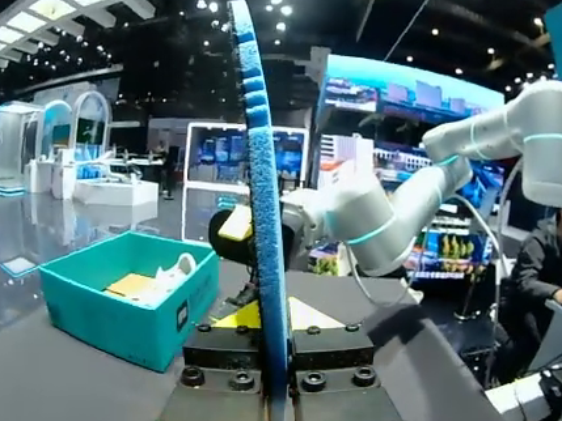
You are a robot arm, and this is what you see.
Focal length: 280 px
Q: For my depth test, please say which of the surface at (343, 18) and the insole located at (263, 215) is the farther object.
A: surface at (343, 18)
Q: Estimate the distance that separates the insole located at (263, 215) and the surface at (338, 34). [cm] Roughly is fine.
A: 621
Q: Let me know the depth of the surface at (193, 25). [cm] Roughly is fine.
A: 509
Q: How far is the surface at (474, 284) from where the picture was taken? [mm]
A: 2180
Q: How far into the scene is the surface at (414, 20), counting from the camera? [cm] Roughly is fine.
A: 375
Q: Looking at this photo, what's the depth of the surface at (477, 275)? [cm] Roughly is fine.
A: 219
